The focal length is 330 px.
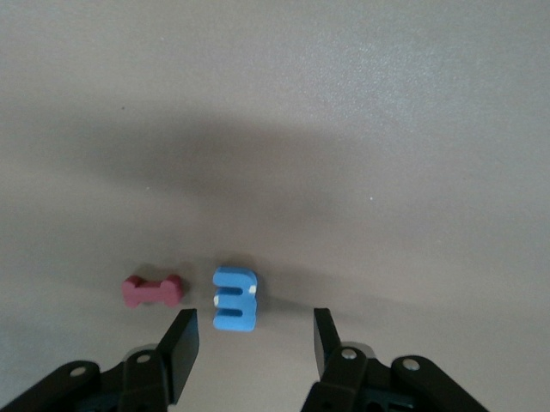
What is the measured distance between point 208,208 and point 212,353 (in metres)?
0.09

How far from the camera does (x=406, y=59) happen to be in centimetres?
15.4

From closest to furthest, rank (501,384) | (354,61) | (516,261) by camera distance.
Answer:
(354,61) → (516,261) → (501,384)

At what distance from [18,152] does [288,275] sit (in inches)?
6.28

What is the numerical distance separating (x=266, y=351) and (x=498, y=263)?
0.457 ft

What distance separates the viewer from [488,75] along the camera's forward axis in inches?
6.05

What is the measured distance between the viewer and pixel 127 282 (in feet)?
0.60

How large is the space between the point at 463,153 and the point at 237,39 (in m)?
0.12

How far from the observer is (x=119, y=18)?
15.6 cm

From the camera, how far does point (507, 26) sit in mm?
148

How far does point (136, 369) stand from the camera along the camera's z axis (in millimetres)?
109

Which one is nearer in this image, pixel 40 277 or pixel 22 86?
pixel 22 86

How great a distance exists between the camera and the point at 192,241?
0.18 meters

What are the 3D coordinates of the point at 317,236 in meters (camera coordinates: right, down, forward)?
(0.022, 0.016, 0.179)

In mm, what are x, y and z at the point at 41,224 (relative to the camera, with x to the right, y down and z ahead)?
(-133, 10, 186)

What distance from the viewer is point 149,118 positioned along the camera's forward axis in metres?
0.17

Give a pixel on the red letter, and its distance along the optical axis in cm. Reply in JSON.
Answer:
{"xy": [151, 291], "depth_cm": 18.5}

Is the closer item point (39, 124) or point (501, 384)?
point (39, 124)
